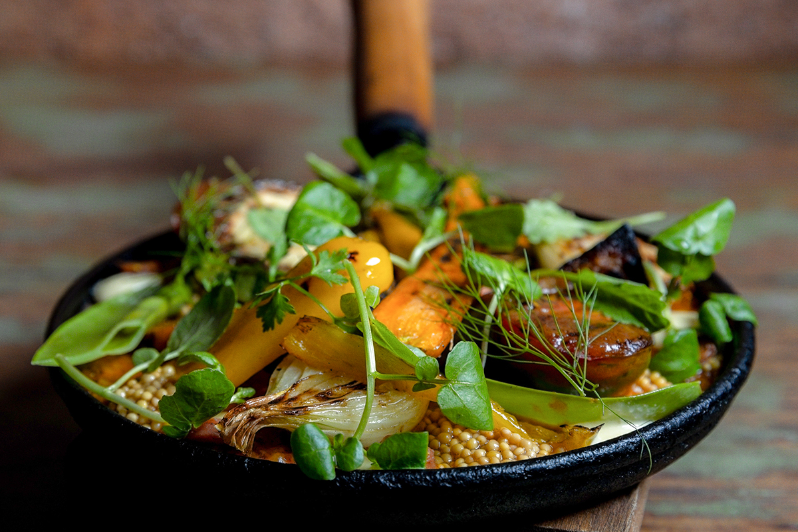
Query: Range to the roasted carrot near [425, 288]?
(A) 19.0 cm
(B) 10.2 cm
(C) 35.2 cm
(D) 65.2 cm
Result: C
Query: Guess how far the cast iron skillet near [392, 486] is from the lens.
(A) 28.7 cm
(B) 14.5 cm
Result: A
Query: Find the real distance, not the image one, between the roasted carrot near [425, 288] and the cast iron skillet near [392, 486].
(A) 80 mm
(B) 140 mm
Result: A
